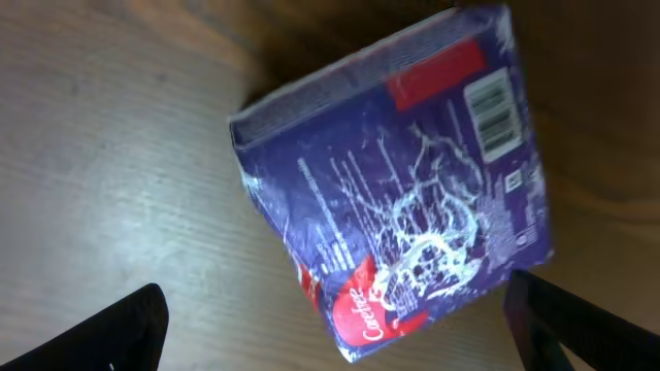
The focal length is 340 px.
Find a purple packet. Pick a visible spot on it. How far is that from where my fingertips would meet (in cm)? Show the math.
Where the fingertips would meet: pixel (326, 307), depth ≈ 9.5 cm
Purple packet: pixel (401, 196), depth ≈ 13.2 cm
Ahead = object depth - fingertip depth = 13.2 - 9.5 = 3.7 cm
Right of the fingertips ≈ 3.0 cm
Down from the fingertips ≈ -3.0 cm
Straight-line distance = √(ahead² + right² + down²) = √(3.7² + 3.0² + (-3.0)²) = 5.6 cm
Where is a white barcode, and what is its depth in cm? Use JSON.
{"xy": [493, 116], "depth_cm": 13.0}
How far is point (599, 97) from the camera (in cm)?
20.1
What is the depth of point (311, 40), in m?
0.161
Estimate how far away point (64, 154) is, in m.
0.158
